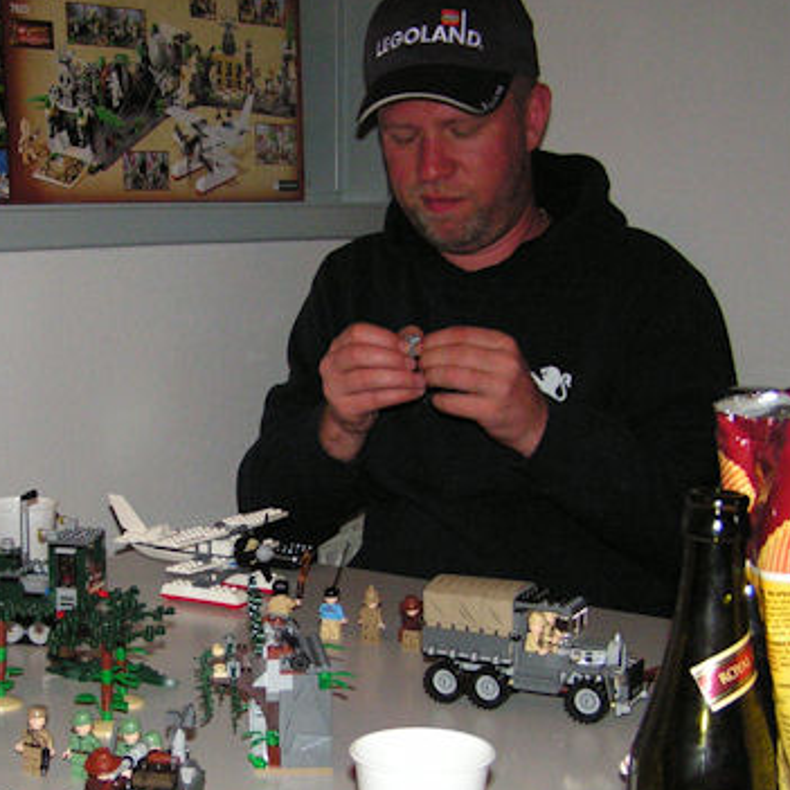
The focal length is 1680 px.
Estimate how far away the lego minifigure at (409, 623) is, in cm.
132.1
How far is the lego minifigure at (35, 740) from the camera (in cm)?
103.3
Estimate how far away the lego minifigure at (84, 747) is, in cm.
104.5
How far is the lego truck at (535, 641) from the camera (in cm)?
119.1
